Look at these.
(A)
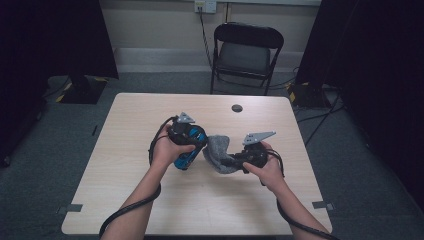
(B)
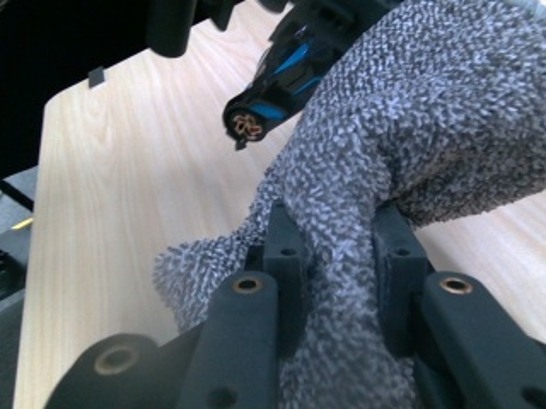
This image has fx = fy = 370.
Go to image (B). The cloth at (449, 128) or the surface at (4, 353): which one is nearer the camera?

The cloth at (449, 128), by the look of it.

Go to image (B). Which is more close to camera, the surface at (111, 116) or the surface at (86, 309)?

Going with the surface at (86, 309).

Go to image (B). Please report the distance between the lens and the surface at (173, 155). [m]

Roughly 0.325 meters.

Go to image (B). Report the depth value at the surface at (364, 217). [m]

I'd estimate 0.083 meters.

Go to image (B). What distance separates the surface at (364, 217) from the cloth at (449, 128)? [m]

approx 0.027 meters

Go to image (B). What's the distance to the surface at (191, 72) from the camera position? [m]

Its depth is about 0.412 meters.

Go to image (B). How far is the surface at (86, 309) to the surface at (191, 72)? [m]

roughly 0.271 meters

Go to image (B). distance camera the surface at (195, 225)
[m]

0.264 meters or so.

